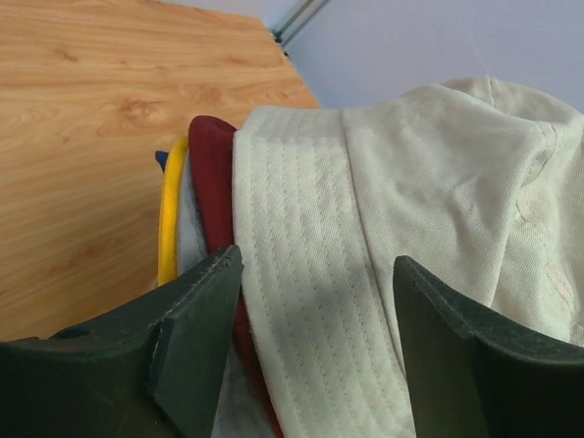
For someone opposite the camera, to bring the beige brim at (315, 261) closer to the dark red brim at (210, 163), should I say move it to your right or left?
right
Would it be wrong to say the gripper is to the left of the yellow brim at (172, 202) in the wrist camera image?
yes
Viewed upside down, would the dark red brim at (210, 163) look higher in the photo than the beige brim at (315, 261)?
no
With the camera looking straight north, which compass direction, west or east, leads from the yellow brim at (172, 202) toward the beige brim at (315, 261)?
east
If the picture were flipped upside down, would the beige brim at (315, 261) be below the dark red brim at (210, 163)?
no
